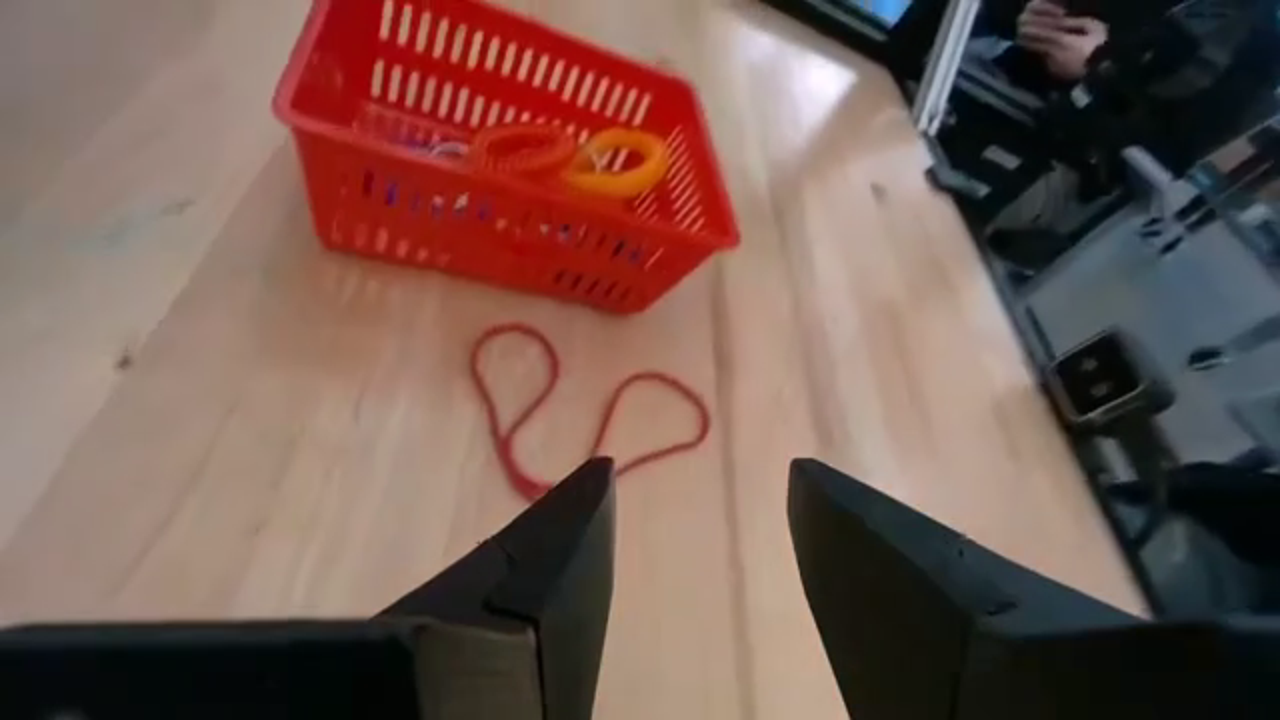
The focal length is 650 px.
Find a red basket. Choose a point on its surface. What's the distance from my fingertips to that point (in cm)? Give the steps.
Where the fingertips would meet: pixel (705, 479), depth ≈ 11.0 cm
Red basket: pixel (415, 71), depth ≈ 26.8 cm
Forward = object depth - fingertip depth = 26.8 - 11.0 = 15.8 cm
Right of the fingertips ≈ -10.6 cm
Down from the fingertips ≈ -14.2 cm
Distance = √(forward² + right² + down²) = √(15.8² + (-10.6)² + (-14.2)²) = 23.7 cm
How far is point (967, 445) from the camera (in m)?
0.325
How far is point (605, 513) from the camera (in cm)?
8.6
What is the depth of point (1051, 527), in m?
0.315
